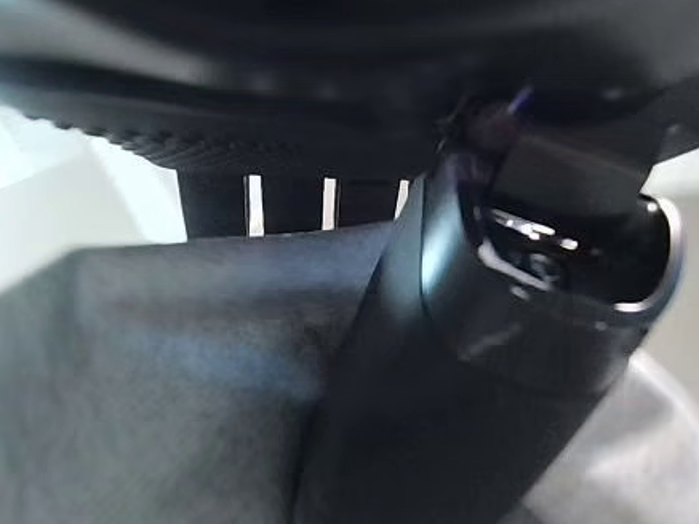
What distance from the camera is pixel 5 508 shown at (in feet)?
0.27

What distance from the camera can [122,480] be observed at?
0.09 metres

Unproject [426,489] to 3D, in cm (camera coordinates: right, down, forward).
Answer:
(1.2, 3.4, 7.3)

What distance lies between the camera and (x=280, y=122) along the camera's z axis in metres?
0.06

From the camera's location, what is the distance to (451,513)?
7.4 cm

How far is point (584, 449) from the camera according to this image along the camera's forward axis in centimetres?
8.6

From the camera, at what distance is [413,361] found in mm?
67

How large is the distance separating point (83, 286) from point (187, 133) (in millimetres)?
41

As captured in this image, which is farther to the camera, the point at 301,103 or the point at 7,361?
the point at 7,361

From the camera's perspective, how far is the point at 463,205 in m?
0.06

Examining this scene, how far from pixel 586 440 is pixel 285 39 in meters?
0.08

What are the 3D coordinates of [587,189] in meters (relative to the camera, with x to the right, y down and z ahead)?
(0.030, -0.009, 0.061)

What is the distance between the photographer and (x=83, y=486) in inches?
3.31

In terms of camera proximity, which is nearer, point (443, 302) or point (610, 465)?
point (443, 302)

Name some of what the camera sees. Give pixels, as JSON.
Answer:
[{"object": "cloth", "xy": [59, 436]}]

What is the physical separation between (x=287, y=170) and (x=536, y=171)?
0.04 metres
